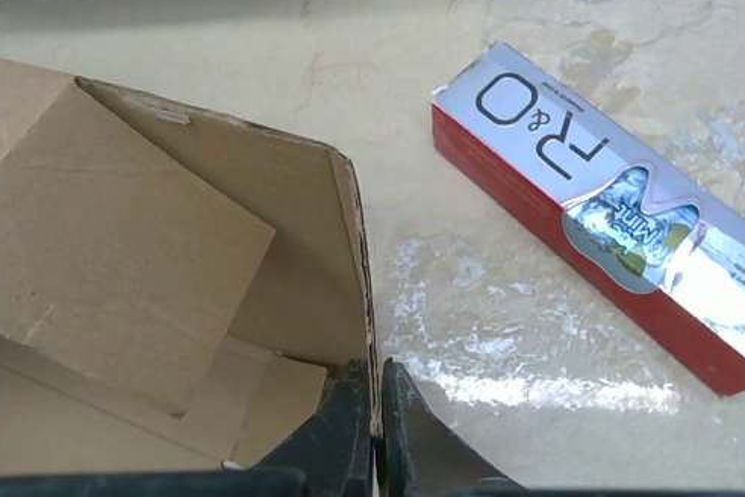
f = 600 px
[INFO] the box at (727, 300) distance from fingertips: 158 millimeters.
